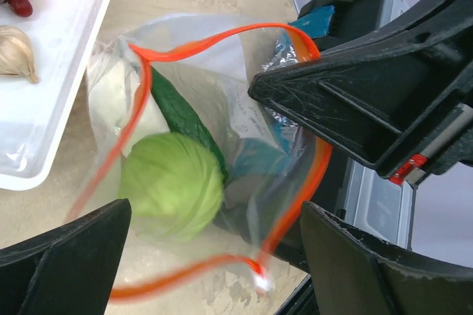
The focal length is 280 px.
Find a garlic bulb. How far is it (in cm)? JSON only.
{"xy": [2, 46], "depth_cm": 25.3}
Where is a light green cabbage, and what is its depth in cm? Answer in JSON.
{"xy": [171, 180], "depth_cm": 24.8}
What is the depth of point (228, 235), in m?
0.432
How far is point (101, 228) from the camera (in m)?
0.113
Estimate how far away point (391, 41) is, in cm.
13.3
